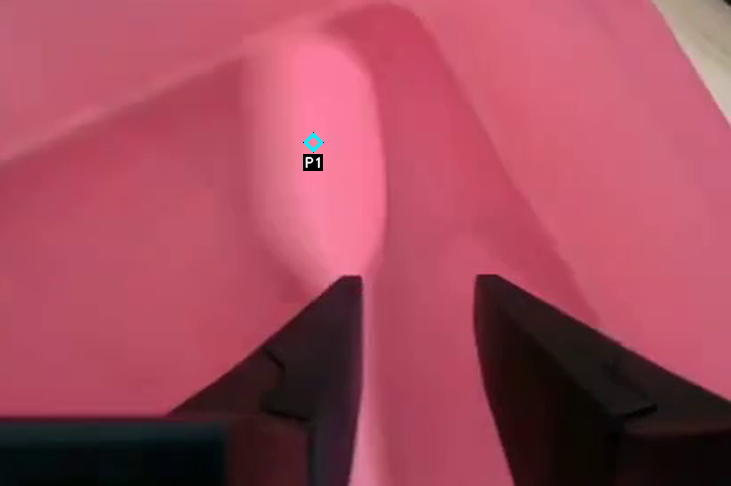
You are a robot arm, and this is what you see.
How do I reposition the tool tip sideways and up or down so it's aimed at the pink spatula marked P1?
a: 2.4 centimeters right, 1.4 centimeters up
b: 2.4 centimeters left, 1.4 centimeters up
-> b
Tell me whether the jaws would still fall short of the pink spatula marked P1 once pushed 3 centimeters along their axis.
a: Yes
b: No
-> a
